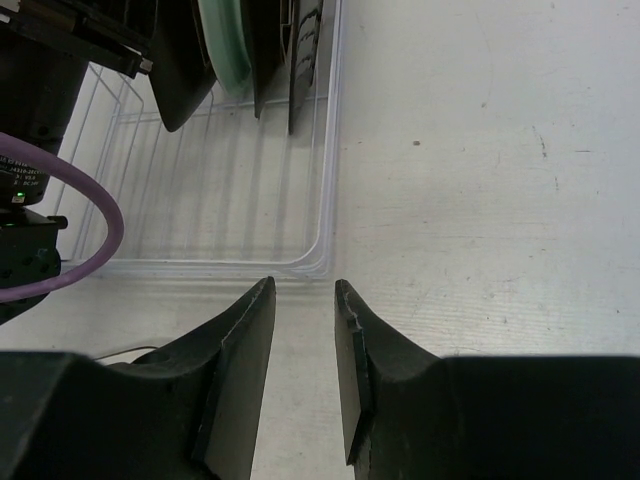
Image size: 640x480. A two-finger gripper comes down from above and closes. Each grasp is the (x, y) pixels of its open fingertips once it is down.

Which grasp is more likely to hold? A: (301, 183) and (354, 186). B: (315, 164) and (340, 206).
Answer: A

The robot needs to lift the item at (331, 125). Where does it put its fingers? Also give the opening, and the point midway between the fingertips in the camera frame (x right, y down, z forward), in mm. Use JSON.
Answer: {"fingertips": [[316, 154], [344, 154]], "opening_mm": 28, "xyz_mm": [10, -89, 382]}

